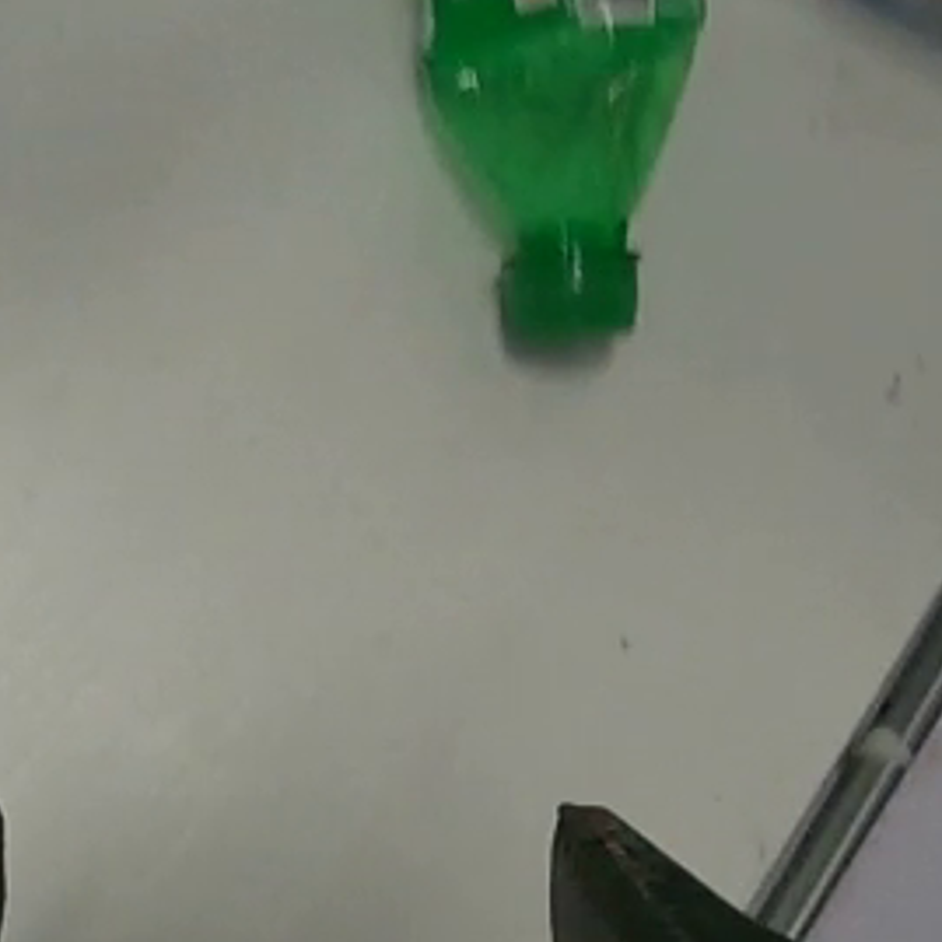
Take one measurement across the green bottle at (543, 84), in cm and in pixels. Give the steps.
Actual span ≈ 5.7 cm
Edges: (425, 84), (684, 84)
Span in pixels = 684 - 425 = 259 px
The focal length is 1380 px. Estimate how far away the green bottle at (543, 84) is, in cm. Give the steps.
Distance from the camera = focal length × actual span / span in pixels = 1380 × 5.7 / 259 = 30.4 cm
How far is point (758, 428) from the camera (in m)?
0.35
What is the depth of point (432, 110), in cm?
32.7
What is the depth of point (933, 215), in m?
0.38
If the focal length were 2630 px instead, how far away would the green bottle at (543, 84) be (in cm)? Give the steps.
Distance from the camera = focal length × actual span / span in pixels = 2630 × 5.7 / 259 = 57.9 cm
